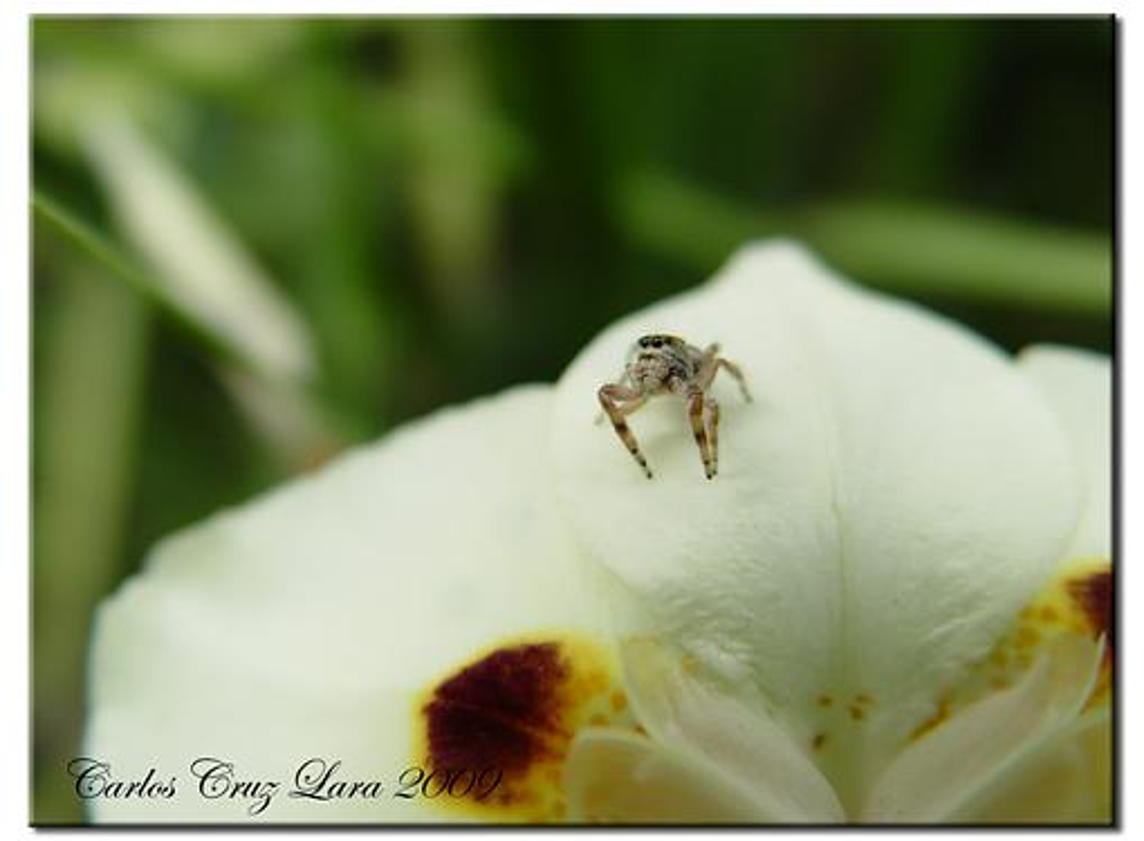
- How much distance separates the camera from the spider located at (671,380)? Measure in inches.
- 4.1in
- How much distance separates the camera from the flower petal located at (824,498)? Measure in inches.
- 4.0in
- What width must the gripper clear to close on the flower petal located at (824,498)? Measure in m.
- 0.019m
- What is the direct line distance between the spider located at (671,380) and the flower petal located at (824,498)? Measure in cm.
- 0.8cm
